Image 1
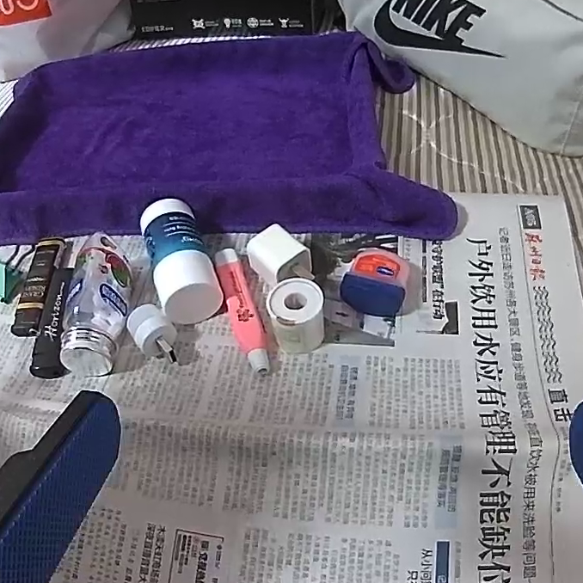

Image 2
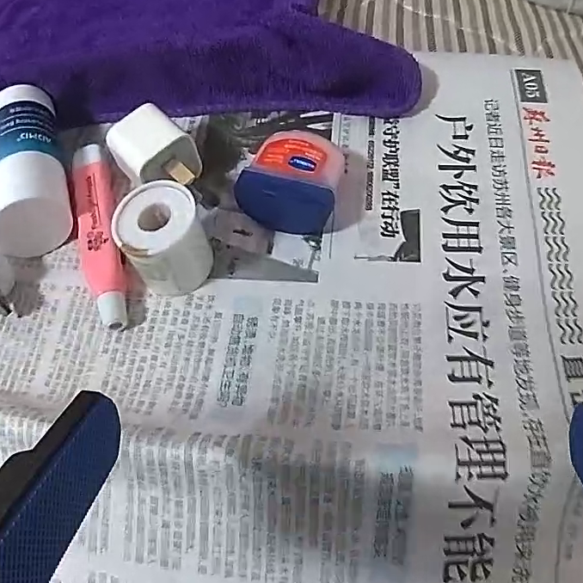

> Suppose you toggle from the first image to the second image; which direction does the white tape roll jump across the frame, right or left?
left
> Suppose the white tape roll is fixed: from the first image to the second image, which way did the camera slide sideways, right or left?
right
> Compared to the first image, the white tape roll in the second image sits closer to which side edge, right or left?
left
